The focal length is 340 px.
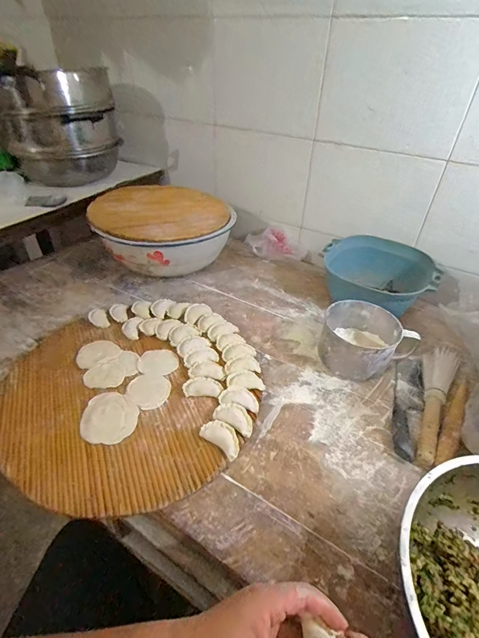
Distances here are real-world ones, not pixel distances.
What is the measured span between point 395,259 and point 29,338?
34.93 inches

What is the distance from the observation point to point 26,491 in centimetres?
45.0

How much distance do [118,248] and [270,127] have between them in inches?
26.60

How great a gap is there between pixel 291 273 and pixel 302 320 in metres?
0.205

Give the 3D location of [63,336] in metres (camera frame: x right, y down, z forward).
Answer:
(-0.360, 0.035, 0.697)

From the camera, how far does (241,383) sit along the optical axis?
0.603 meters

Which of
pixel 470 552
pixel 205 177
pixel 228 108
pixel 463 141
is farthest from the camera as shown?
pixel 205 177

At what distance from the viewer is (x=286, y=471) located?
0.516 m

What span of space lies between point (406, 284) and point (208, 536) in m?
0.764

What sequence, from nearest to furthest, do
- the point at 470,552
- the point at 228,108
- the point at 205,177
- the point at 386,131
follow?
the point at 470,552, the point at 386,131, the point at 228,108, the point at 205,177

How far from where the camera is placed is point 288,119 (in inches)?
44.01

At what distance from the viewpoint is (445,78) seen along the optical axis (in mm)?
715

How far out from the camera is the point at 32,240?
3.048 ft

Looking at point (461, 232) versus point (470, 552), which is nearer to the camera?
point (470, 552)

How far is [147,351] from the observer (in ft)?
2.174

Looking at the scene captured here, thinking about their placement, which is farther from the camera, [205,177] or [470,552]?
[205,177]

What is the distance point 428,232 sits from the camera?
872mm

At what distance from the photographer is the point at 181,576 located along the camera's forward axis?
1.967ft

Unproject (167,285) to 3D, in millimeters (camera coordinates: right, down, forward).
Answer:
(-180, -86, 860)

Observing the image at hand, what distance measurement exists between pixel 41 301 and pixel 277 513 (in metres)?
0.666

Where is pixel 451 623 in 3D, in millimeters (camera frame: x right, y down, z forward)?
(221, 317, 355)

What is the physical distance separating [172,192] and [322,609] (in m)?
0.947
